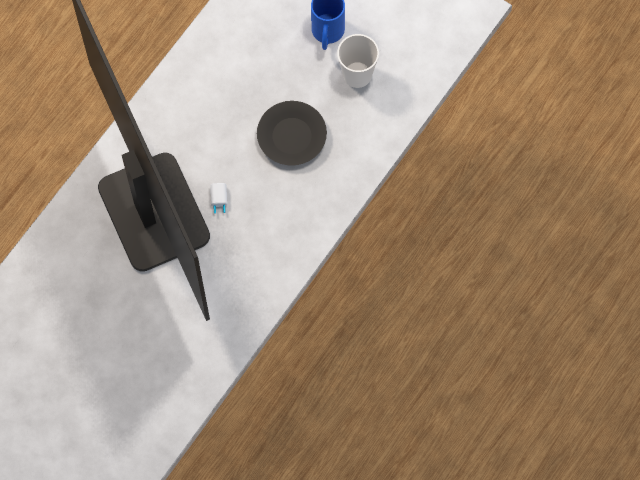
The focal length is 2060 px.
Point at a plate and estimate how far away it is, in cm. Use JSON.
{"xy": [291, 133], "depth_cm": 421.4}
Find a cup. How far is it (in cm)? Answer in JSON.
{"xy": [357, 59], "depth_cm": 425.5}
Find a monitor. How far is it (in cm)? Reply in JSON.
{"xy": [144, 185], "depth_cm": 393.8}
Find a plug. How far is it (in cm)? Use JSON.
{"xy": [218, 196], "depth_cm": 415.0}
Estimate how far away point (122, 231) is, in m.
4.139
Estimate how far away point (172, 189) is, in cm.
416.8
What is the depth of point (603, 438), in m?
4.934
